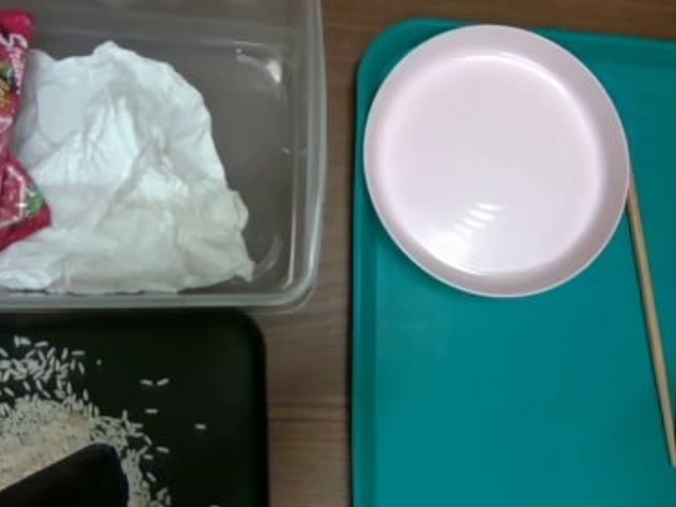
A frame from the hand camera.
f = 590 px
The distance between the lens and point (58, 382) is 37.4 centimeters.
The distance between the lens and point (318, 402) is 38.6 centimeters.
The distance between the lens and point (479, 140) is 40.6 centimeters.
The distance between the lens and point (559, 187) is 40.5 centimeters.
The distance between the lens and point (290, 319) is 39.0 centimeters.
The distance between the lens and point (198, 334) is 38.3 centimeters.
